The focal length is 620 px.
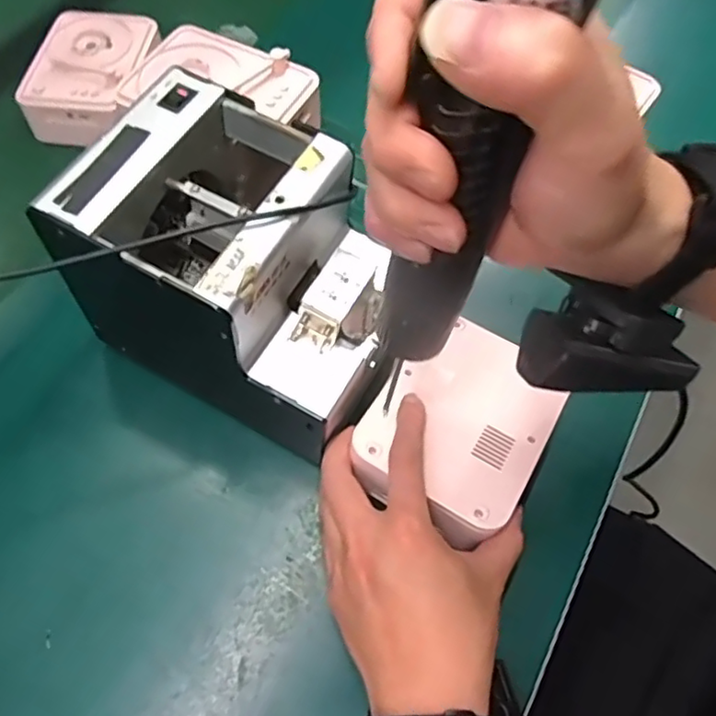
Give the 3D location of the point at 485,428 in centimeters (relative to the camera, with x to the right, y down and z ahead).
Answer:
(7.5, 4.2, 37.3)

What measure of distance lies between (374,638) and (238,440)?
161 mm

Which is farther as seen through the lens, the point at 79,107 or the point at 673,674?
the point at 79,107

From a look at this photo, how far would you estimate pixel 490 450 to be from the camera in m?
0.366

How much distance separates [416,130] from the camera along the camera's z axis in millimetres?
194

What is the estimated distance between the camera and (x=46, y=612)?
356mm

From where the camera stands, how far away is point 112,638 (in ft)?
1.157

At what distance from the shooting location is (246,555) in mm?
382

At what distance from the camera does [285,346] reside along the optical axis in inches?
14.14

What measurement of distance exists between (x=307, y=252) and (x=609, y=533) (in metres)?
0.335

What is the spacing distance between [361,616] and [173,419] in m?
0.186

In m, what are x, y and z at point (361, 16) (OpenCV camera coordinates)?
(0.003, -0.394, 0.732)

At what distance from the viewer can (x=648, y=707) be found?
16.59 inches

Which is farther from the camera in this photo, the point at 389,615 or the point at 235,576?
the point at 235,576

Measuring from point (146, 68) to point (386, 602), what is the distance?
398 mm

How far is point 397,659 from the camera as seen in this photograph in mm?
295

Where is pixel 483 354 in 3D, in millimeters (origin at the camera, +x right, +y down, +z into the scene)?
(80, -2, 404)

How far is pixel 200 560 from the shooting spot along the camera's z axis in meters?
0.378

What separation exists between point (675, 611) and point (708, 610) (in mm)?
27

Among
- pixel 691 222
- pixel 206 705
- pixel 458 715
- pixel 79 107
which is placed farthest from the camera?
pixel 79 107

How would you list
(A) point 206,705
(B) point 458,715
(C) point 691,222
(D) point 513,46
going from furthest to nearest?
(A) point 206,705
(B) point 458,715
(C) point 691,222
(D) point 513,46

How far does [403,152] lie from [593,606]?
39.3 centimetres
